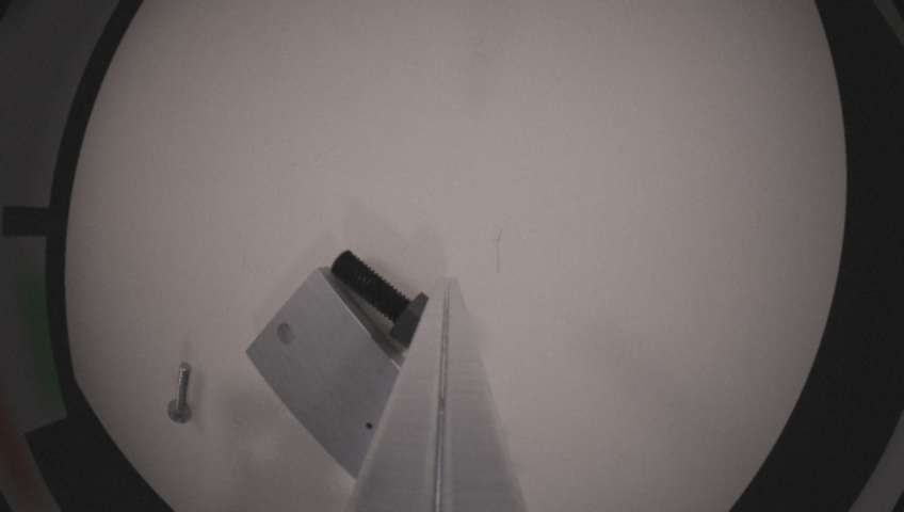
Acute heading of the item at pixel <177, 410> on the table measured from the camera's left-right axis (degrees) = 58
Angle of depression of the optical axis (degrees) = 83
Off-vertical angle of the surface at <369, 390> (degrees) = 90
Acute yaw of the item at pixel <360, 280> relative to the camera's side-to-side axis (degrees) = 36
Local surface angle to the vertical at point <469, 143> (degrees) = 90
